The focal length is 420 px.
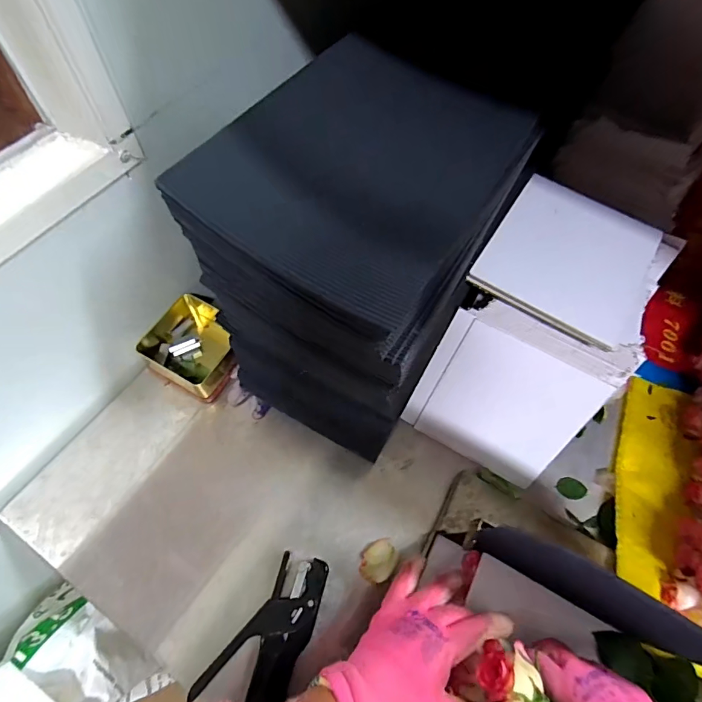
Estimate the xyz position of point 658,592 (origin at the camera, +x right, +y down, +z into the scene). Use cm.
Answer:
(33.1, 26.0, 45.7)

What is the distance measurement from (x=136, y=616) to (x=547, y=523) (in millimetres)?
467

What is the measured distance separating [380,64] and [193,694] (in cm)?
62.6

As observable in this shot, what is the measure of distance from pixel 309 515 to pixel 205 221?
0.367 m

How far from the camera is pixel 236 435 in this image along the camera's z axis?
547 mm

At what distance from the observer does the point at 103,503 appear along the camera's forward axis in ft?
1.641

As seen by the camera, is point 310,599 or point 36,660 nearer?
point 310,599

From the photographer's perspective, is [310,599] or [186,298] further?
[186,298]

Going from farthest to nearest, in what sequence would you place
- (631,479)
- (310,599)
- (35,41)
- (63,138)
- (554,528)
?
(631,479) > (554,528) > (310,599) > (63,138) > (35,41)

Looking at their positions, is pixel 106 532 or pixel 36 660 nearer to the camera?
pixel 106 532

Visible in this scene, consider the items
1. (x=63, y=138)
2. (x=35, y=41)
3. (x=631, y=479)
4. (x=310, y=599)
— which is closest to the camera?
(x=35, y=41)

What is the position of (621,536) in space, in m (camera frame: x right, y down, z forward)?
(0.314, 0.215, 0.493)

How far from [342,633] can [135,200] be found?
50.3 centimetres

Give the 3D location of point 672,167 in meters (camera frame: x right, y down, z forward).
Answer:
(0.431, -0.246, 0.570)

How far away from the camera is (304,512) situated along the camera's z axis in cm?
52.1

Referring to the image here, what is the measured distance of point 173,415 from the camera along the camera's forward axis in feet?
1.859

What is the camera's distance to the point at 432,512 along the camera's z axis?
0.517m

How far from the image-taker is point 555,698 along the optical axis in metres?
0.335

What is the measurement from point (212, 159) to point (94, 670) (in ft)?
2.162

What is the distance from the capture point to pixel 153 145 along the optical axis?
41.4cm

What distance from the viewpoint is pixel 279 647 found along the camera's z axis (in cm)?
42.6

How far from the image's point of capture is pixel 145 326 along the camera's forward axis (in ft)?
1.836

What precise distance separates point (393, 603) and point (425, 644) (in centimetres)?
6.0
